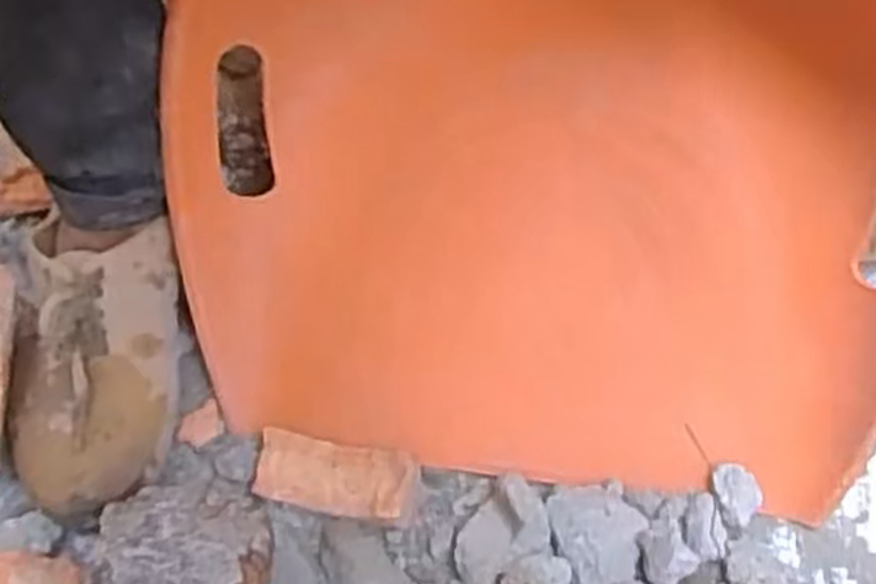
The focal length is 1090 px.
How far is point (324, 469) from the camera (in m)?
0.621
